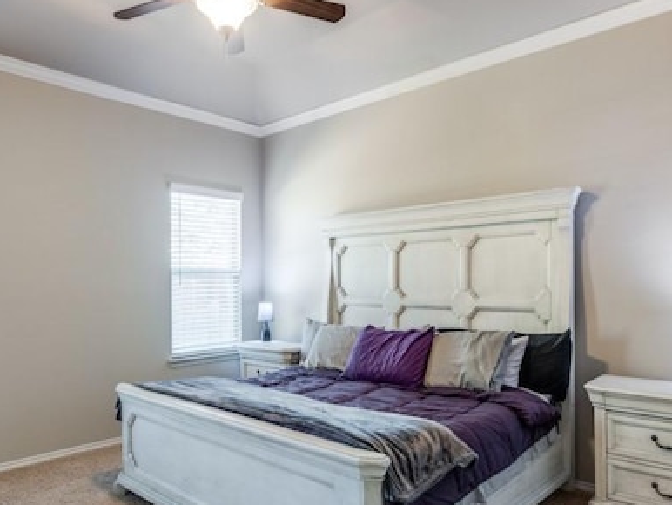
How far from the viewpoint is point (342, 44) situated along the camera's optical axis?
4.28 m

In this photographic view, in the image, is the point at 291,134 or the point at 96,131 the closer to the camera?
the point at 96,131

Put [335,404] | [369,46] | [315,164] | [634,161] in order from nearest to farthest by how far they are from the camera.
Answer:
[335,404] < [634,161] < [369,46] < [315,164]

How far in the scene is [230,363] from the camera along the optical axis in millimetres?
5091

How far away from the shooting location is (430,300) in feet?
13.6

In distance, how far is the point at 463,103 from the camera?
4.20 metres

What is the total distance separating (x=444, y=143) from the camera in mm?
4294

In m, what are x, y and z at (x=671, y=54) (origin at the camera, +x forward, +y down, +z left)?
(3.45, -1.12, -1.87)

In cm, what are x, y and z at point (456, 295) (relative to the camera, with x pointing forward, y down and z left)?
(401, 30, -83)

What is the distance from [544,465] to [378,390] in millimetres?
1001

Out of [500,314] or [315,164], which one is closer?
[500,314]

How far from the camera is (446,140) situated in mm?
4285

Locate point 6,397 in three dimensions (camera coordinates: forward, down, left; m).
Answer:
(3.51, 1.01, 2.29)

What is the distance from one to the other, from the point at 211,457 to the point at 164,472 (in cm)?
46

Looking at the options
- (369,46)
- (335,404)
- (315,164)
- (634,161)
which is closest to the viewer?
(335,404)

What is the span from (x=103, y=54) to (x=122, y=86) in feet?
1.20

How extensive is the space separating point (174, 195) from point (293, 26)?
1712mm

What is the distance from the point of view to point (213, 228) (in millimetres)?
5035

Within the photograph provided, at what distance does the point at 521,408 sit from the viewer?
3.00 meters

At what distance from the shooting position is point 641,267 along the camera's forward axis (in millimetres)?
3512

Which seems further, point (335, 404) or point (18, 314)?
point (18, 314)

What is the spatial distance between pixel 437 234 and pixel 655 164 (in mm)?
1338

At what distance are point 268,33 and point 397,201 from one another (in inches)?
64.0
